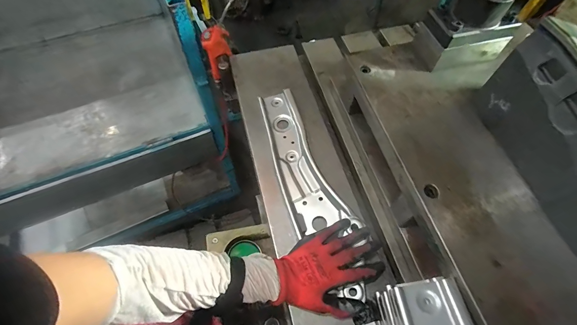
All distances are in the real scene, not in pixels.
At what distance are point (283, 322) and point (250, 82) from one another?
51.9 centimetres

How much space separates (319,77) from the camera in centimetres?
68.2

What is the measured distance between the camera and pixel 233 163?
136.7 centimetres

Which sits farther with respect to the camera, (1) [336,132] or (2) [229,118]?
(2) [229,118]

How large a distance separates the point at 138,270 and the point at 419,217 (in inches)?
14.62

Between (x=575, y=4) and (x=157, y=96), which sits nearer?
(x=575, y=4)

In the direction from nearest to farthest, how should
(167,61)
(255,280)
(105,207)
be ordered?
(255,280) → (167,61) → (105,207)

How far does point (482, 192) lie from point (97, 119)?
3.495ft

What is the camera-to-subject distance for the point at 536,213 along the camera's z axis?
0.382 meters

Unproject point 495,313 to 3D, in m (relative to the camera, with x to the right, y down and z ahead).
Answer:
(0.237, 0.173, 0.323)

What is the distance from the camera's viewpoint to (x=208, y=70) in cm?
74.7

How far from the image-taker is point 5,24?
1018 millimetres

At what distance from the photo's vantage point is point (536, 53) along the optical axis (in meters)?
0.363

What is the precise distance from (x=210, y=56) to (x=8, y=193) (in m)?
0.705

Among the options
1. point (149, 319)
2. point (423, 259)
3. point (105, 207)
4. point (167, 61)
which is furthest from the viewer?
point (105, 207)

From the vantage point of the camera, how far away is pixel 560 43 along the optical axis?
1.109 ft

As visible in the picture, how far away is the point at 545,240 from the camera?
0.361m

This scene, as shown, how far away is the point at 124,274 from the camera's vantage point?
0.989ft

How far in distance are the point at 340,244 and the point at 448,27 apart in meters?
0.385

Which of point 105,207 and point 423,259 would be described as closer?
point 423,259

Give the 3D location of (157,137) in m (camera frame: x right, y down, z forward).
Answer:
(-0.422, -0.079, 0.908)

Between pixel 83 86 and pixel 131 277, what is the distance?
98.0cm

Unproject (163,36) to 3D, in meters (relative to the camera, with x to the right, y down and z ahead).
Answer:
(-0.496, -0.502, 1.123)
